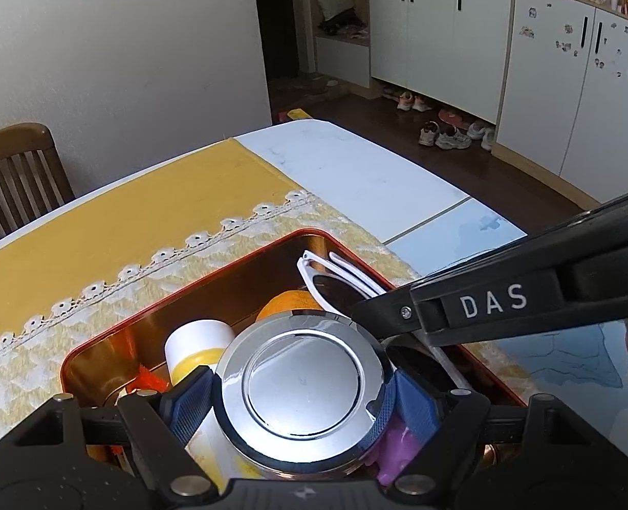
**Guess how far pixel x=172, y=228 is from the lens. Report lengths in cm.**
Roughly 35 centimeters

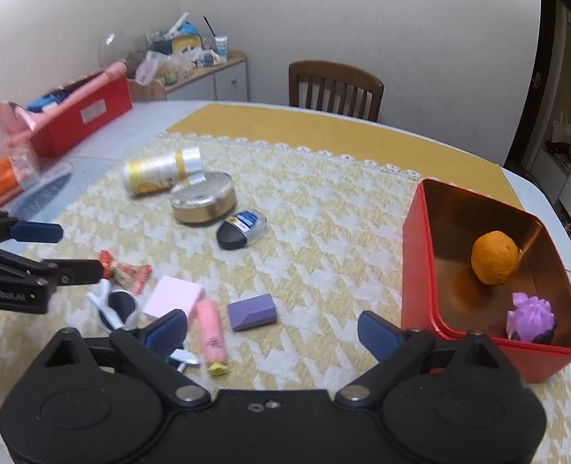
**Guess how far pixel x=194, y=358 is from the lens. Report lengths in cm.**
Roughly 18 centimeters

